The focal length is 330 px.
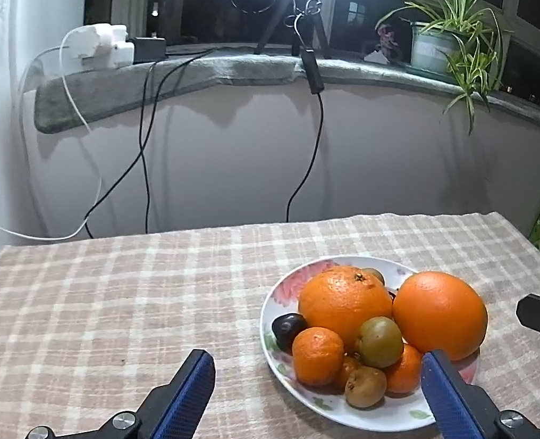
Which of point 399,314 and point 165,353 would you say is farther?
point 165,353

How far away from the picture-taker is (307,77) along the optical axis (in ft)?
1.48

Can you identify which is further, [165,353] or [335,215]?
[335,215]

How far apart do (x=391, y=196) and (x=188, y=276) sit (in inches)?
17.20

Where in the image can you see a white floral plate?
[378,416]

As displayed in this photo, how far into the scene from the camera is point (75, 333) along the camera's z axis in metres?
0.25

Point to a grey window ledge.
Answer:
(229, 73)

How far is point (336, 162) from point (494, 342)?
0.39m

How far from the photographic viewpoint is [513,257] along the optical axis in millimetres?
371

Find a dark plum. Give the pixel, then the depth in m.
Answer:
[287, 329], 0.213 m

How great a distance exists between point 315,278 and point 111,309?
195mm

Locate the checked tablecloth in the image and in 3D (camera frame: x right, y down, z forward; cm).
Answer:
(112, 313), at (-15.2, 8.2, 27.6)

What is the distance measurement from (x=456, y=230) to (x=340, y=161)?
22.8 cm

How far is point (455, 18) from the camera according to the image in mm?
486

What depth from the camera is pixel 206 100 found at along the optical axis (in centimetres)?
46.8

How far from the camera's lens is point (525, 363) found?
21.5 centimetres

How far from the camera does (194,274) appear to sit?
32.7 centimetres

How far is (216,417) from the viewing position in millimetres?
195

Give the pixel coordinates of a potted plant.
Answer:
(452,41)

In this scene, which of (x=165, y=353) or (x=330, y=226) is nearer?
(x=165, y=353)

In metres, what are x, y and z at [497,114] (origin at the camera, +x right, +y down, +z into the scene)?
(0.447, -0.236, 0.526)

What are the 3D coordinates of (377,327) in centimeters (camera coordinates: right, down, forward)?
(6.7, 6.8, 19.1)
